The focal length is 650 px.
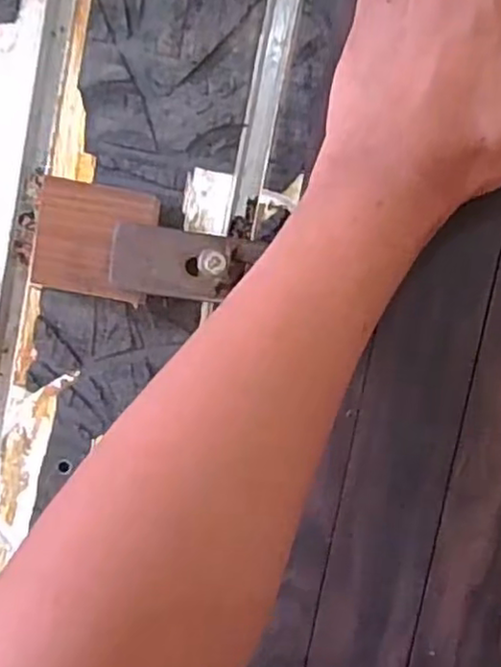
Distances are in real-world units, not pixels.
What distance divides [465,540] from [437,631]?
1.87 inches

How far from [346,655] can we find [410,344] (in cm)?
15.4

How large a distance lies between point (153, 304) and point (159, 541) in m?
0.164

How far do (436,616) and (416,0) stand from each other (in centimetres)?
26.9

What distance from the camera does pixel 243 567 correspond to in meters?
0.195

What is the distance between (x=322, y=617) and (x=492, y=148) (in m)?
0.224

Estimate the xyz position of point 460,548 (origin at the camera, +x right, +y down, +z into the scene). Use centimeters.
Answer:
(10.1, 10.4, 29.2)

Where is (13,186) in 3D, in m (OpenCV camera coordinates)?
(-0.108, -0.066, 0.336)

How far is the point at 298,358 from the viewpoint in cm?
21.6

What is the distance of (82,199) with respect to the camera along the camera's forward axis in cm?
31.0

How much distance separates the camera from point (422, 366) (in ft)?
0.978

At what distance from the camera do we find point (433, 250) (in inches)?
11.84

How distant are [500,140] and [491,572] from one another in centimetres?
19.4

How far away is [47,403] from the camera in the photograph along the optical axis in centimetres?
32.9

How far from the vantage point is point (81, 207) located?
309 mm

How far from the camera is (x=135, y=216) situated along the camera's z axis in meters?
0.307

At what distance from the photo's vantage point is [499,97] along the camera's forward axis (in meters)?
0.253

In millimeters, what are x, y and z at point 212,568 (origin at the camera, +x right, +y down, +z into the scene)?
(-10, 69, 185)
